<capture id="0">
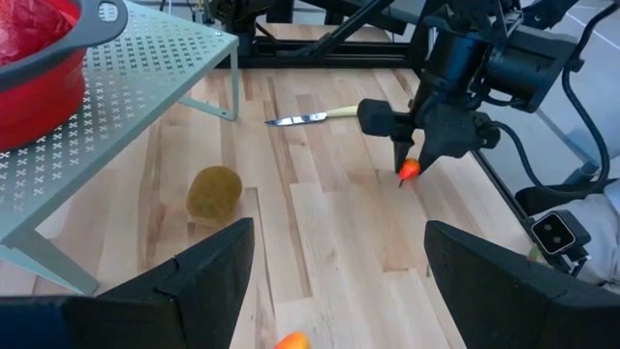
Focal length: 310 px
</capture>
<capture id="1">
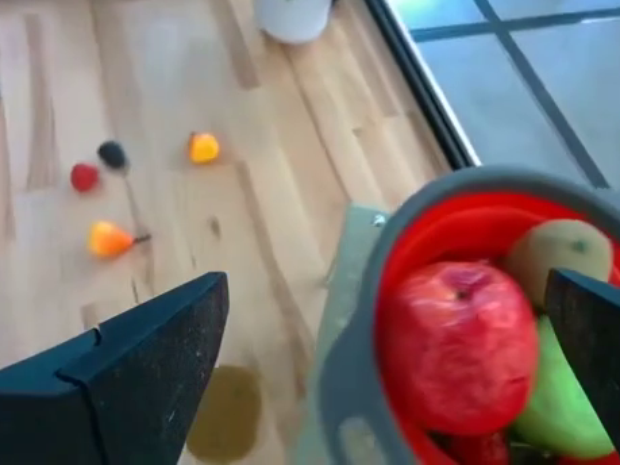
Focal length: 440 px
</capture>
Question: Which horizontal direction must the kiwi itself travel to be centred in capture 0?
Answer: Right.

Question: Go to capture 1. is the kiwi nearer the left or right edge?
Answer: Right.

